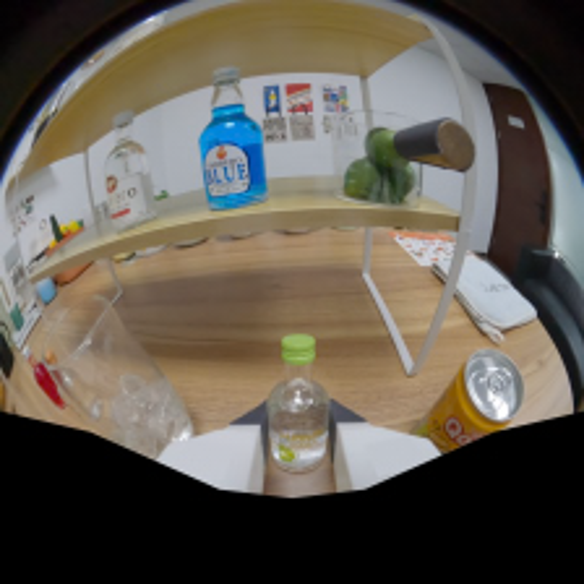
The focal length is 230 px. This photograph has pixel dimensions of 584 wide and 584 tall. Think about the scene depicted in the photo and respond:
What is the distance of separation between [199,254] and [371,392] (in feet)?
1.498

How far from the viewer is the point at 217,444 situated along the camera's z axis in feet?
0.245

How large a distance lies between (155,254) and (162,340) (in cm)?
38.4

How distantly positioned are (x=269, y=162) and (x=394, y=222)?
1853 mm

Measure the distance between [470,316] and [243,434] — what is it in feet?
1.068

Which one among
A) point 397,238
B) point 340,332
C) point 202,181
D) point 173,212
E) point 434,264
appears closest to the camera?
point 173,212

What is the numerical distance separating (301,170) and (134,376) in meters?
1.907

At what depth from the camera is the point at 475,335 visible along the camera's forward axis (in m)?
0.223

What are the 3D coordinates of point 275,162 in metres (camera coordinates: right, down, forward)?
(-0.139, -1.066, 1.638)

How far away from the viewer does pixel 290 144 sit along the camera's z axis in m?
1.551

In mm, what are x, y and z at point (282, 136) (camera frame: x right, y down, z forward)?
(-74, -1259, 1511)

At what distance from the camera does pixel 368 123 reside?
3.45 inches

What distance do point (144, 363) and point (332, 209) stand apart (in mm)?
135

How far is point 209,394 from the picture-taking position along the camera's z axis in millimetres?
195

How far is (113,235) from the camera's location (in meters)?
0.128

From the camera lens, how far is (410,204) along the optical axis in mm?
112

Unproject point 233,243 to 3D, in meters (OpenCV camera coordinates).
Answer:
(-0.141, -0.120, 0.526)

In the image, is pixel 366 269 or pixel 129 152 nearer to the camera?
pixel 129 152

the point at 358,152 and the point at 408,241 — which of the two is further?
the point at 408,241

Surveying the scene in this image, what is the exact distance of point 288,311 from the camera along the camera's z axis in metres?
0.298

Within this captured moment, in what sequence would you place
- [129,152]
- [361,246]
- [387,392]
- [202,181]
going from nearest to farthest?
[129,152] → [387,392] → [361,246] → [202,181]

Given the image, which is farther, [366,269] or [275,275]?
[275,275]

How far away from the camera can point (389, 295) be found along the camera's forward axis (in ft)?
1.018
